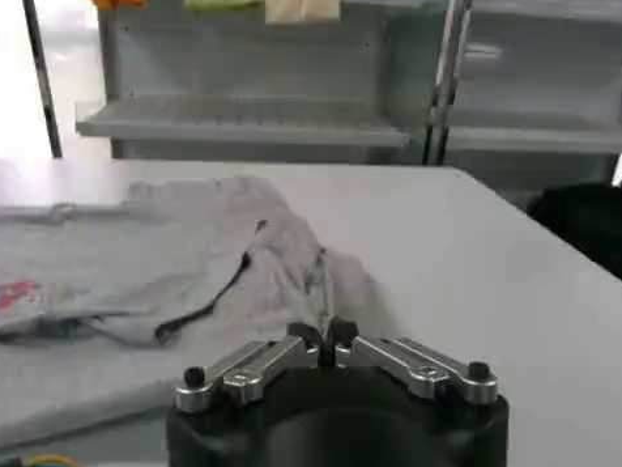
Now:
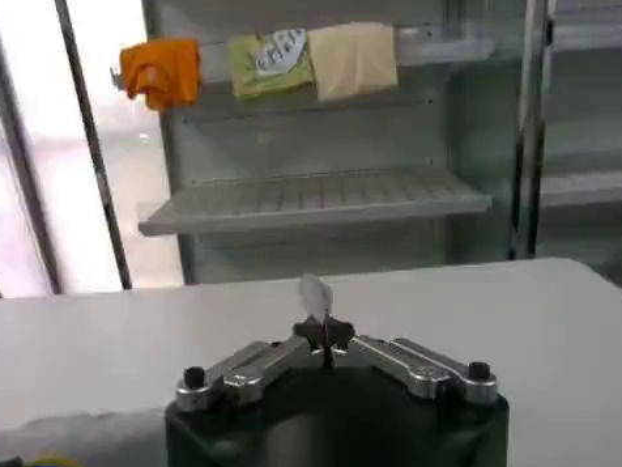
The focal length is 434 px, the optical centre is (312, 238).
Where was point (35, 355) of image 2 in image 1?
[8, 192]
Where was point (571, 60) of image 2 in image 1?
[491, 26]
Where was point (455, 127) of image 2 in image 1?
[386, 72]
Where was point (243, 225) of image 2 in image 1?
[183, 135]
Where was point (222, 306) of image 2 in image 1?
[175, 175]
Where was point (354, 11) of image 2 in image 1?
out of view
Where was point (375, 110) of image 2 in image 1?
[316, 45]
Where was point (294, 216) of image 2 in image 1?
[233, 131]
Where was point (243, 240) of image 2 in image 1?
[178, 156]
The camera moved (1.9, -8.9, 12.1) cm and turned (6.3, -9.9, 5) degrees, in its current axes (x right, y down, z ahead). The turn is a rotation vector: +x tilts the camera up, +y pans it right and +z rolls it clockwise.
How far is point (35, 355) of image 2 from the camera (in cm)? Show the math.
Same point in image 1: (8, 192)
Lens distortion: small
Without the rotation = (8, 192) rotated by (-6.3, 9.9, -5) degrees = (109, 263)
Disparity in y = 263 - 355 = -92 px
Pixels from centre = 263 - 238 = 25 px
Depth = (focal length * move down - pixels from centre * move ahead) / disparity = (434 * (-8.9) - 25 * 12.1) / (-92) = (-3862.6 - 302.5) / (-92) = -4165.1 / (-92) = 45.3 cm
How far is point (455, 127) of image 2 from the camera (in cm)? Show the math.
Same point in image 1: (386, 72)
Lens distortion: small
Without the rotation = (386, 72) rotated by (-6.3, 9.9, -5) degrees = (449, 110)
Disparity in y = 110 - 127 = -17 px
Pixels from centre = 110 - 238 = -128 px
Depth = (focal length * move down - pixels from centre * move ahead) / disparity = (434 * (-8.9) - (-128) * 12.1) / (-17) = (-3862.6 - (-1548.8)) / (-17) = -2313.8 / (-17) = 136.1 cm
